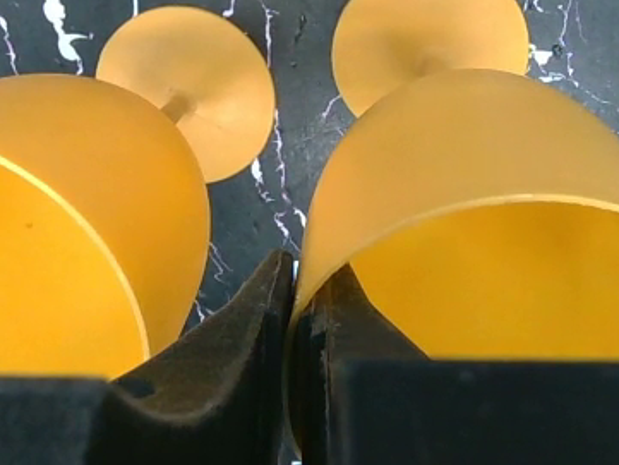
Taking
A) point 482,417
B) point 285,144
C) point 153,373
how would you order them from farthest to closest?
1. point 285,144
2. point 153,373
3. point 482,417

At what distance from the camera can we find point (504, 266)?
0.584 feet

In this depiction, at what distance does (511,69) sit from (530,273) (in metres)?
0.11

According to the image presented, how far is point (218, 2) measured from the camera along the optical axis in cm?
25.6

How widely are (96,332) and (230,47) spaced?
0.418ft

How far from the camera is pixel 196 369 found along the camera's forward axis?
81 mm

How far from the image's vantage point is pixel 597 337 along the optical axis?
0.493 ft

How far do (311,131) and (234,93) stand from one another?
3.5 cm

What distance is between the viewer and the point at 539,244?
17.5cm

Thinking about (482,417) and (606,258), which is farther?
(606,258)

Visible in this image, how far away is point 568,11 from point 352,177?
0.539 ft

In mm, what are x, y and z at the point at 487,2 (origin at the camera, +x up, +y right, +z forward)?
(85, 66, 243)

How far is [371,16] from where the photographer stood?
24.9 centimetres

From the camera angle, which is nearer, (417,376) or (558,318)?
(417,376)

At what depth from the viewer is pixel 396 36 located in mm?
250

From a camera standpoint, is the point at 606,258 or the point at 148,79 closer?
the point at 606,258

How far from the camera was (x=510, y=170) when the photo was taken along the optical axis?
10.3 centimetres

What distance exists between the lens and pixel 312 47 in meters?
0.26

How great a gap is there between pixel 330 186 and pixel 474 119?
0.03 metres

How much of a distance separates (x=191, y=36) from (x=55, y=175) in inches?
6.33

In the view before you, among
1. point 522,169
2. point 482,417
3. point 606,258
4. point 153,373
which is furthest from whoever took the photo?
point 606,258

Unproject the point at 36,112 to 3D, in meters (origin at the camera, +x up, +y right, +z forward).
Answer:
(0.023, -0.052, 0.128)

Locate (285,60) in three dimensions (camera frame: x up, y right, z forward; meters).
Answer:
(0.068, -0.009, 0.264)
